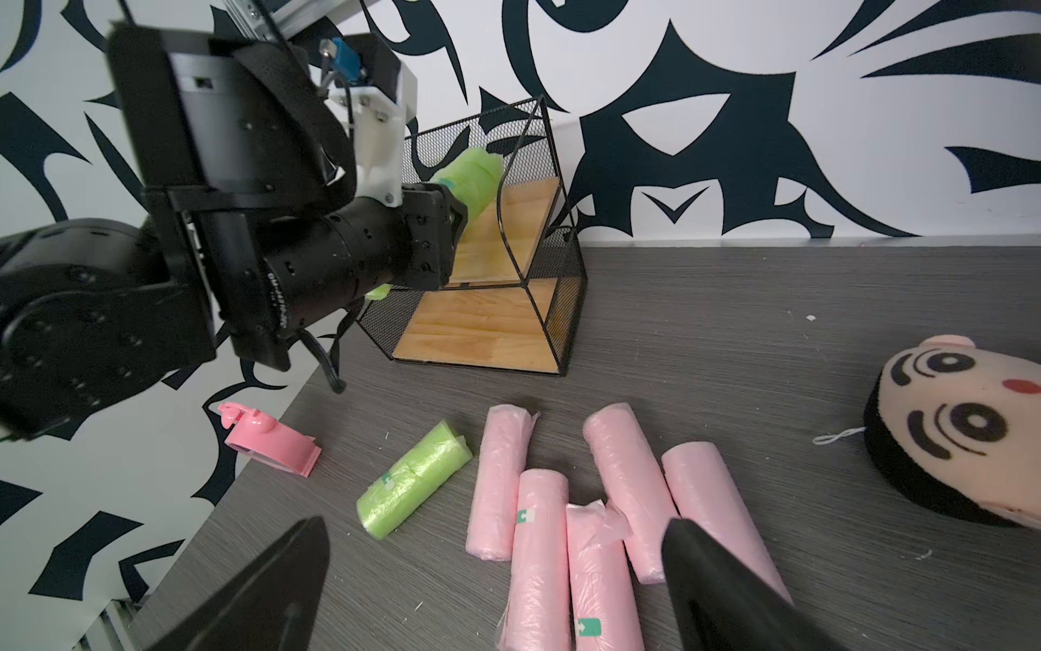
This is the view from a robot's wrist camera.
Edge to edge, the lime-green roll @ 439,455 spans 0.051 meters.
Looking at the lime-green roll @ 439,455 and the labelled pink roll @ 627,464, the camera sits closer to the labelled pink roll.
The labelled pink roll @ 627,464 and the plush doll @ 927,412 are 0.201 meters apart.
